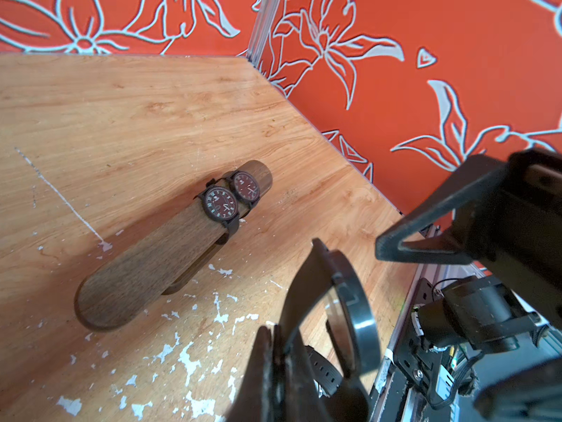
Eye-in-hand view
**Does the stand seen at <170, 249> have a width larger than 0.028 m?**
yep

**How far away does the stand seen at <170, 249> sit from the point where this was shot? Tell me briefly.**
Its depth is about 0.227 m.

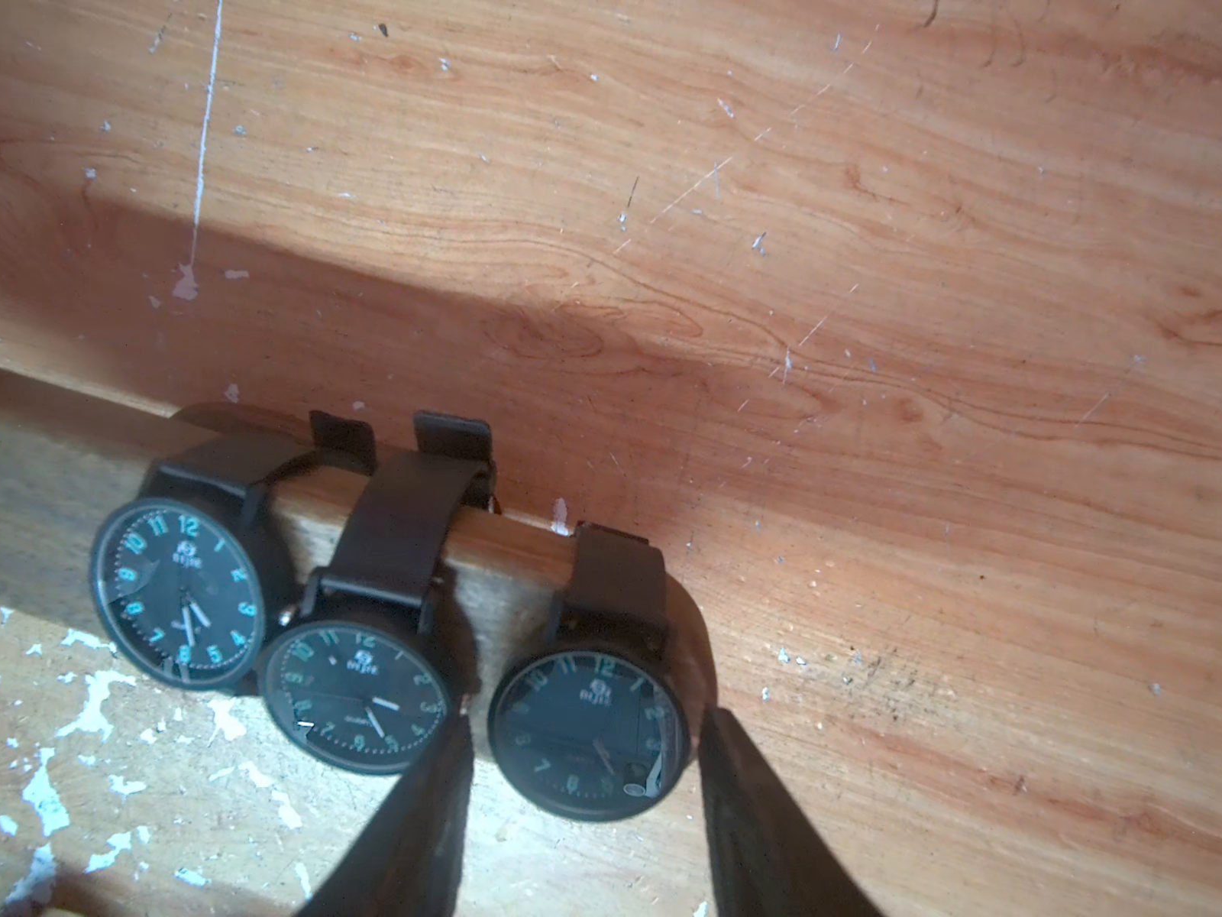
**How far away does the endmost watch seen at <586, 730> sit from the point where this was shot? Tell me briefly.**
Its depth is about 0.100 m.

